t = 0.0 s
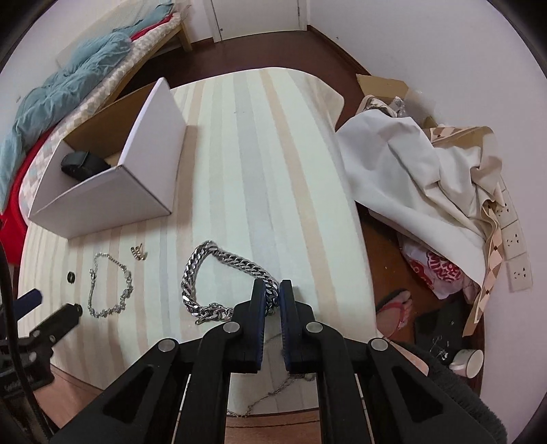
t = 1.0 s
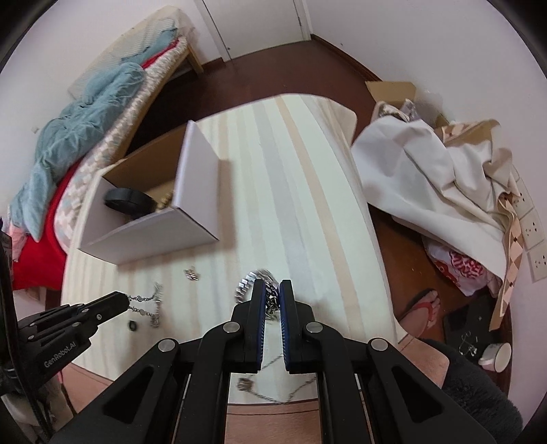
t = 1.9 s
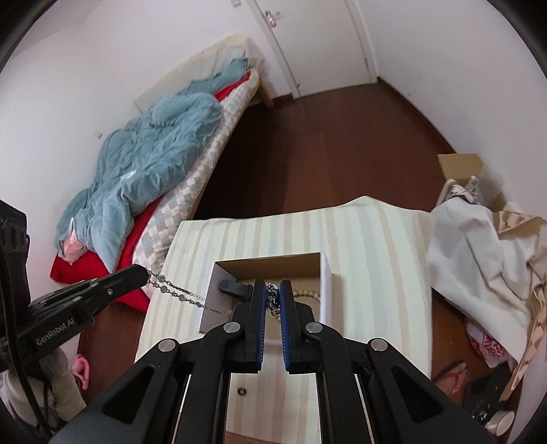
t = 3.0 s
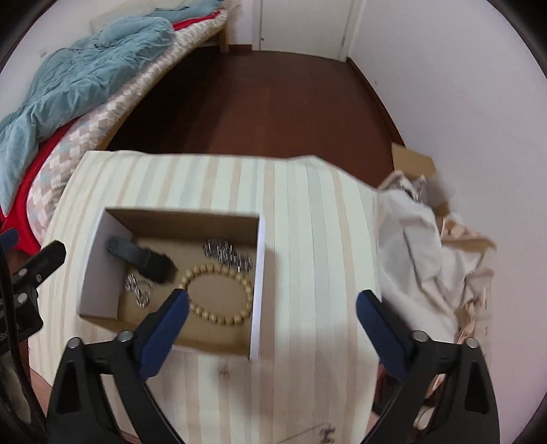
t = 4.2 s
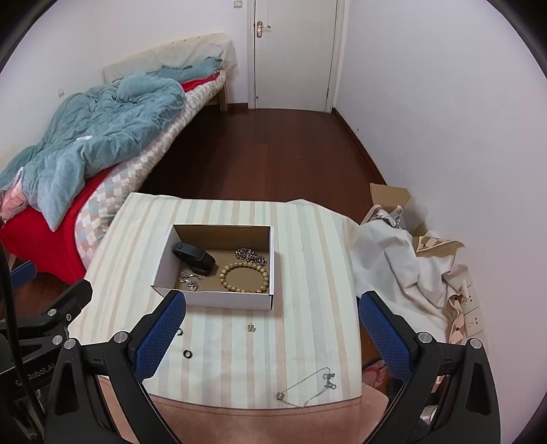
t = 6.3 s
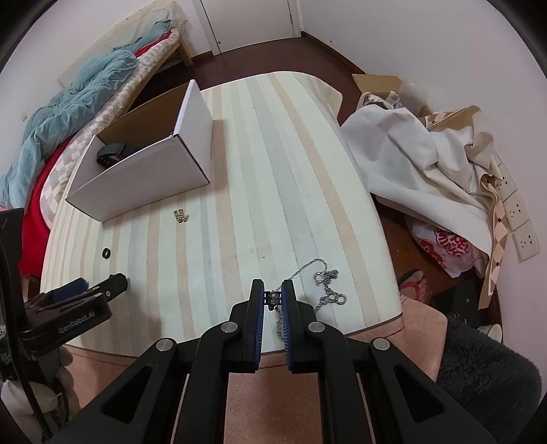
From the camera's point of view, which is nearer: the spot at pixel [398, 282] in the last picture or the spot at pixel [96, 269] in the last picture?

The spot at pixel [96, 269] in the last picture.

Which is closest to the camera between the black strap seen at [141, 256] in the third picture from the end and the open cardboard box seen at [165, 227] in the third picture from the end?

The black strap.

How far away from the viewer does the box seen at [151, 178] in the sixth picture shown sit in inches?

Approximately 7 in.

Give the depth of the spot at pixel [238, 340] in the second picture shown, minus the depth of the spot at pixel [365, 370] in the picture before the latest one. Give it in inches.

-20 in.

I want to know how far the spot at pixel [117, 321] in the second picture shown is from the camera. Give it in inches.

Approximately 8 in.

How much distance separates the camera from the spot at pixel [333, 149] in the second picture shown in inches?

Approximately 9 in.

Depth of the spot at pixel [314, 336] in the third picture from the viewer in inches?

Approximately 3 in.

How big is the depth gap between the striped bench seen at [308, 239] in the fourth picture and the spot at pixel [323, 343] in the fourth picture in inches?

Approximately 2 in.

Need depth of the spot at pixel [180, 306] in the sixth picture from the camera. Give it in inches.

Approximately 6 in.

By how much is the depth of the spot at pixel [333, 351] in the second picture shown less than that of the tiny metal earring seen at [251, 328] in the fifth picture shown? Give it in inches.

10 in.

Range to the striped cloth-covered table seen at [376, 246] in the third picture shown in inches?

Approximately 12 in.

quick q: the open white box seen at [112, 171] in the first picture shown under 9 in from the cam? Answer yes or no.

Yes.

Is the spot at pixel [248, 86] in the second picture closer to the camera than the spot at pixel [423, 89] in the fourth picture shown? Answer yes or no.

No.

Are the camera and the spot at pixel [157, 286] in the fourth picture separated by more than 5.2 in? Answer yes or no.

Yes.

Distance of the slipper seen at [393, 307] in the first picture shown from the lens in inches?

Approximately 18 in.

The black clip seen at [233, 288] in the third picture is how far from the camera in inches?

Approximately 12 in.

